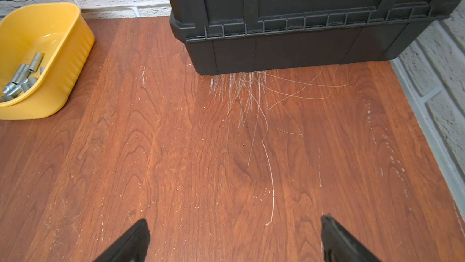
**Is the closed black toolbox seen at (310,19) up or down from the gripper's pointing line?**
up

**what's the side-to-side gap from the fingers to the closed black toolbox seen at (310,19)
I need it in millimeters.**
right: 102 millimeters

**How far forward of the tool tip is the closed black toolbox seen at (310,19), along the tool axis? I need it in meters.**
about 0.239 meters

